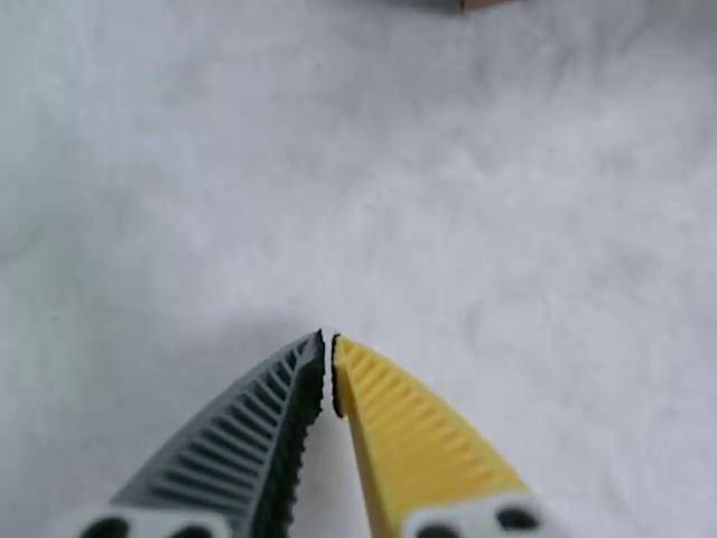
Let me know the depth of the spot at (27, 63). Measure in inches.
That's 6.9 in.

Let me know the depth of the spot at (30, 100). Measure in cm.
17.5 cm or so.

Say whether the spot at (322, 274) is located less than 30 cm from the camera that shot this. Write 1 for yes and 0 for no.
1

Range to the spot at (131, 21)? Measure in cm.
17.6 cm.

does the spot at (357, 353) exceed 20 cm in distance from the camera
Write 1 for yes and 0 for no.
0

